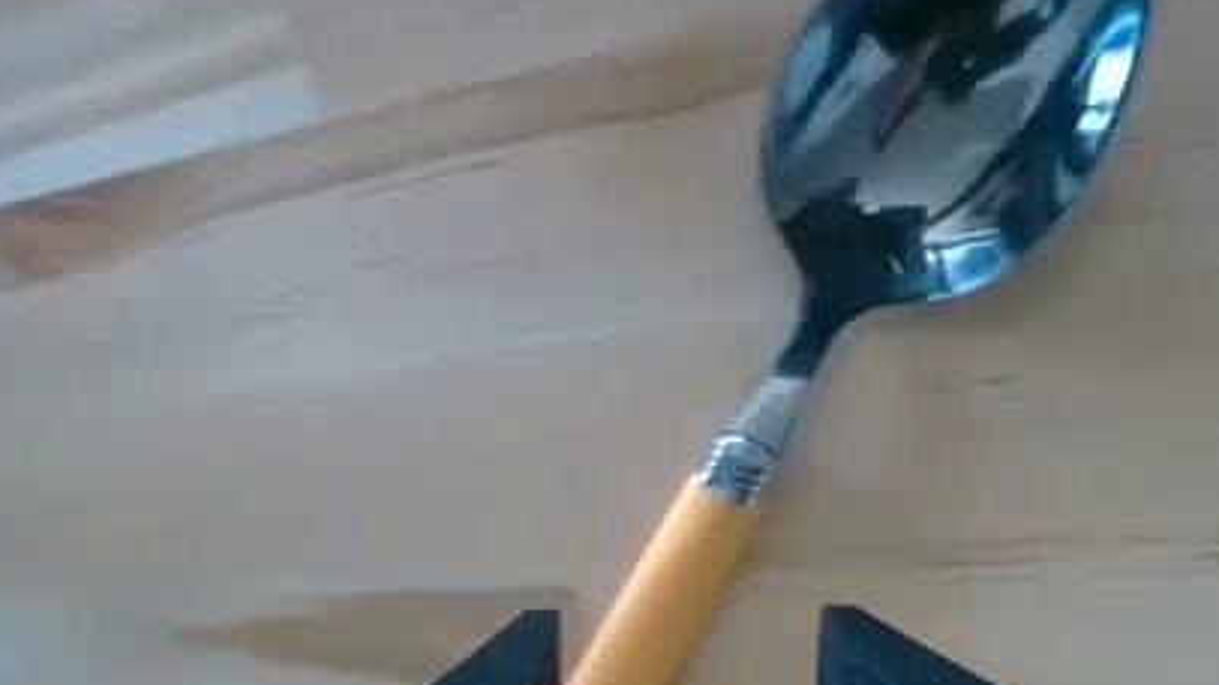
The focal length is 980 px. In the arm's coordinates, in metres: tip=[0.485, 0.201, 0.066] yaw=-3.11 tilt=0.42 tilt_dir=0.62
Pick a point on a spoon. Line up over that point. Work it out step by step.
Spoon: pixel (962, 67)
Going straight down, the gripper lands at: (806, 396)
Gap right in the picture ≈ 0.015 m
Gap up in the picture ≈ 0.053 m
Picture right, in the arm's axes = (cos(yaw), sin(yaw)) = (cos(-3.11), sin(-3.11)) = (-1.000, -0.032)
Picture up, in the arm's axes = (-sin(yaw), cos(yaw)) = (0.032, -1.000)
Move = gap right × picture right + gap up × picture up = 0.015 × (-1.000, -0.032) + 0.053 × (0.032, -1.000) = (-0.013, -0.053) m
Goal = tip + move = (0.485, 0.201) + (-0.013, -0.053) = (0.472, 0.148) m
Length of the move = √((-0.013)² + (-0.053)²) = 0.055 m
Lined up to begin with (within 0.02 m)? 0.055 ≥ 0.02, so no
